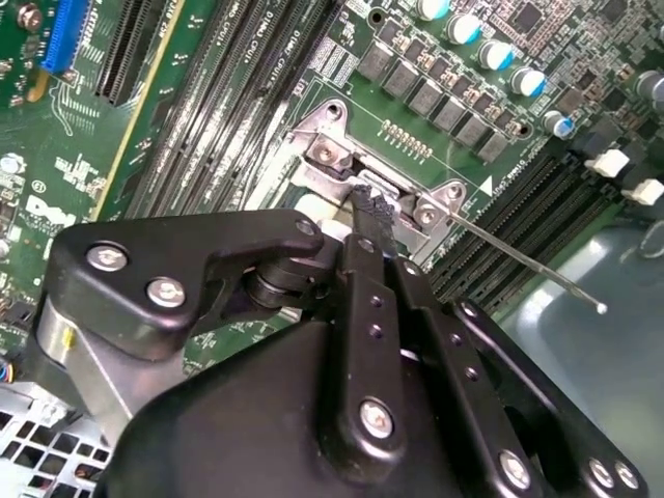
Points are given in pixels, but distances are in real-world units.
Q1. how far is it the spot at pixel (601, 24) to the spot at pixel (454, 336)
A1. 115 mm

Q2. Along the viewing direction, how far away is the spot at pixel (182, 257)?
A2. 79 mm

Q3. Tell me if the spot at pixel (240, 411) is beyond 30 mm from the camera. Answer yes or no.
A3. yes

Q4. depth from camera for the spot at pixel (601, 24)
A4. 131 mm

